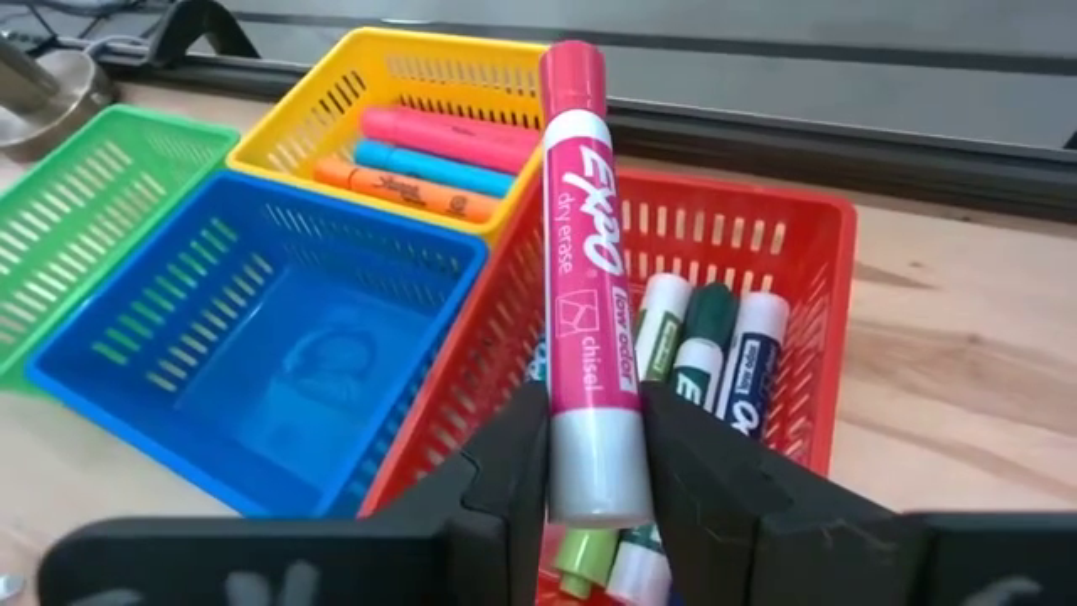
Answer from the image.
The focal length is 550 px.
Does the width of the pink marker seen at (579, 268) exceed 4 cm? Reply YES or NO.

NO

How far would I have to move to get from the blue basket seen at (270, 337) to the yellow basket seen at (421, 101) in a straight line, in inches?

I get 6.1 in.

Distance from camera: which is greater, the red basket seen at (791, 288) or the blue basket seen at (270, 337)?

I think the blue basket.

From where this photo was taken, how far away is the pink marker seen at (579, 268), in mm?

It's roughly 108 mm from the lens.

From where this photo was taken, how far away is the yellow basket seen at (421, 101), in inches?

It's 12.3 in away.

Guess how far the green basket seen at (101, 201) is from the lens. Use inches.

Maybe 12.1 in.

